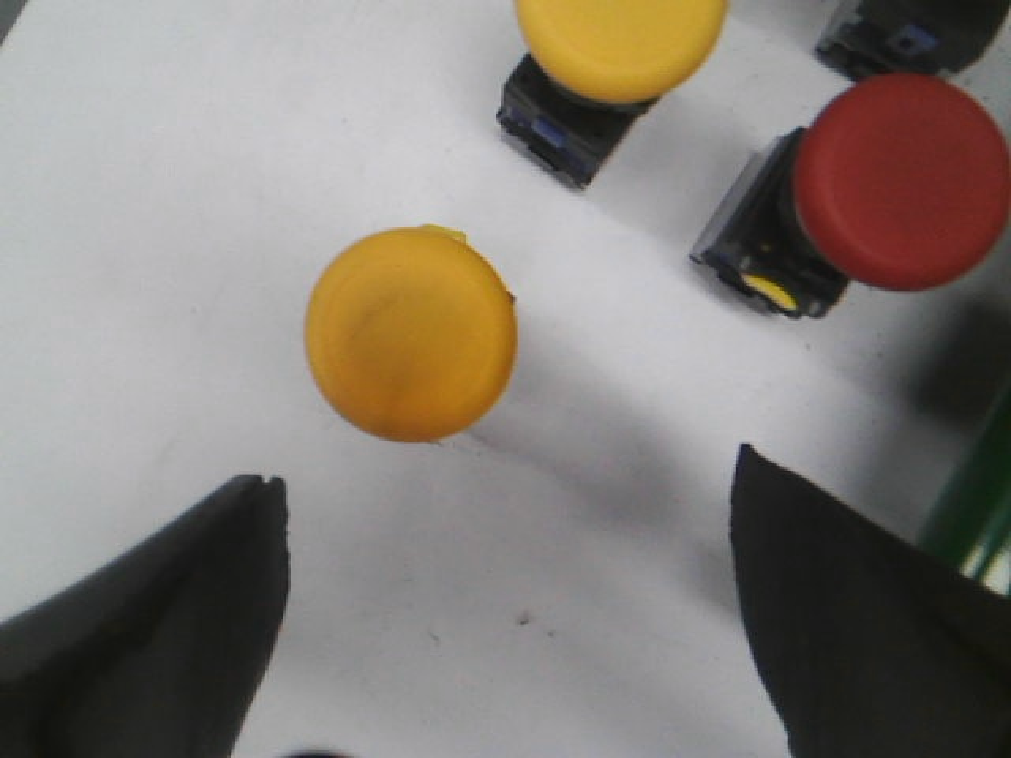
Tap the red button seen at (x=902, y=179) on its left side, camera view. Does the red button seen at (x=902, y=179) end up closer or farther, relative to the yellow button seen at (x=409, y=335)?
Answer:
farther
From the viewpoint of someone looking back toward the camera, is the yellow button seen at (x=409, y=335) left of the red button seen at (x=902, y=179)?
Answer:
no
